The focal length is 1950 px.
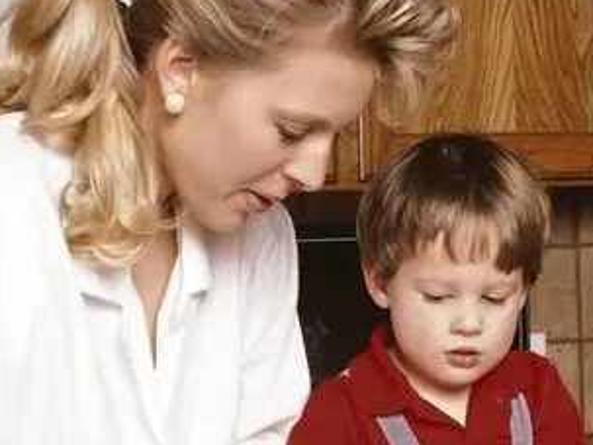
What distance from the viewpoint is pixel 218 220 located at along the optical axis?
62.8 inches

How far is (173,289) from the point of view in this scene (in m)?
1.66

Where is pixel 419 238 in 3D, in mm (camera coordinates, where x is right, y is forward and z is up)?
(125, 1975, -16)

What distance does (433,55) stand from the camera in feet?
5.30

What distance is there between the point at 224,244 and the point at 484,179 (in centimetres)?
35

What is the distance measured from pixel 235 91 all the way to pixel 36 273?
0.74ft

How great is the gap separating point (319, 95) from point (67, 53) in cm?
20

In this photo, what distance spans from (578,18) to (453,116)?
0.87 feet

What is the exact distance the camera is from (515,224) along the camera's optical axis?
77.4 inches

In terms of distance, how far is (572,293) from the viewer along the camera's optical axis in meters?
3.37

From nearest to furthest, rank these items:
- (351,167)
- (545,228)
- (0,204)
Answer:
(0,204) → (545,228) → (351,167)

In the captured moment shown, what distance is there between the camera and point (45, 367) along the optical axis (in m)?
1.45

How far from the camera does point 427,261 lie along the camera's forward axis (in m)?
1.98

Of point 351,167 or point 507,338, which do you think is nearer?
point 507,338

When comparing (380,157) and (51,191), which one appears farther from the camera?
(380,157)

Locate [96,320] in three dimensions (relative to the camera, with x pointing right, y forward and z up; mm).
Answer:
(-160, 1568, -79)

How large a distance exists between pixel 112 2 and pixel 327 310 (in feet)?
4.26

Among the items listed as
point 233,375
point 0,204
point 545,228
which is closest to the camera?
point 0,204

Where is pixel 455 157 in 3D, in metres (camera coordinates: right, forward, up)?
(0.16, 2.02, 0.07)

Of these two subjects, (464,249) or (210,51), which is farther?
(464,249)

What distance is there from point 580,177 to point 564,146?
6 centimetres

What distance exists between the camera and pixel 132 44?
5.22 feet

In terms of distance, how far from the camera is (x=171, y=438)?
5.30 feet
